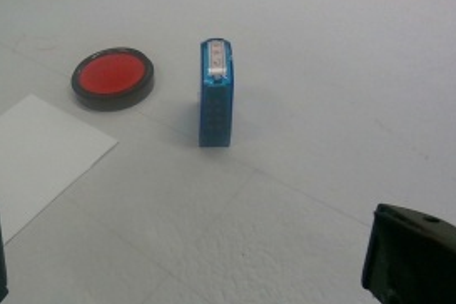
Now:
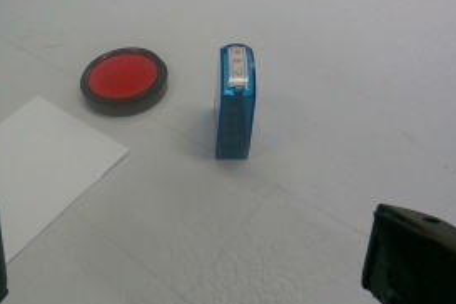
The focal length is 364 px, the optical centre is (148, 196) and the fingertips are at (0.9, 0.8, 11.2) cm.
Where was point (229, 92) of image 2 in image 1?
[208, 81]
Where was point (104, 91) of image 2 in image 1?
[93, 87]
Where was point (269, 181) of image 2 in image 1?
[250, 165]
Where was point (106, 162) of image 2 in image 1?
[95, 153]
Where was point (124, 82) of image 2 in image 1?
[112, 79]
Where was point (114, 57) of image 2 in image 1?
[103, 57]
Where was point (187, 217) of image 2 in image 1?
[173, 200]
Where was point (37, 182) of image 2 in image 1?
[30, 173]
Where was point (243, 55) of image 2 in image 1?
[221, 48]
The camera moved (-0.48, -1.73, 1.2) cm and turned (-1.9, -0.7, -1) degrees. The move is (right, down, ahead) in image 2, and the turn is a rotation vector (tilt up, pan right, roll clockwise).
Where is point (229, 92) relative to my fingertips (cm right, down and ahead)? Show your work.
In image 1: (208, 81)
Lens distortion: small
Without the rotation = (208, 81) rotated by (1.9, 0.7, 1) degrees = (215, 68)
Shift in y = 68 − 92 = -24 px
Pixels from centre = 68 − 196 = -128 px
Depth = (focal length × move down − pixels from centre × move ahead) / shift = (364 × (-1.73) − (-128) × 1.2) / (-24) = (-629.72 − (-153.6)) / (-24) = -476.12 / (-24) = 19.8 cm
Right of the camera = (x − centre x) × depth / focal length = (229 − 148) × 19.8 / 364 = 4.4 cm
Down from the camera = (y − centre y) × depth / focal length = (92 − 196) × 19.8 / 364 = -5.7 cm
Offset = (right, down, depth) − fingertips = (4.4, -5.7, 19.8) − (0.9, 0.8, 11.2) = (3.5, -6.5, 8.6) cm
Would closing now pinch that exact spot? no
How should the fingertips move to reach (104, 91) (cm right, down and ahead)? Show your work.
In image 1: (93, 87)
Lens distortion: small
Without the rotation = (93, 87) rotated by (1.9, 0.7, 1) degrees = (99, 73)
Shift in y = 73 − 91 = -18 px
Pixels from centre = 73 − 196 = -123 px
Depth = (focal length × move down − pixels from centre × move ahead) / shift = (364 × (-1.73) − (-123) × 1.2) / (-18) = (-629.72 − (-147.6)) / (-18) = -482.12 / (-18) = 26.8 cm
Right of the camera = (x − centre x) × depth / focal length = (104 − 148) × 26.8 / 364 = -3.2 cm
Down from the camera = (y − centre y) × depth / focal length = (91 − 196) × 26.8 / 364 = -7.7 cm
Offset = (right, down, depth) − fingertips = (-3.2, -7.7, 26.8) − (0.9, 0.8, 11.2) = (-4.1, -8.5, 15.6) cm
Would closing now pinch that exact spot? no
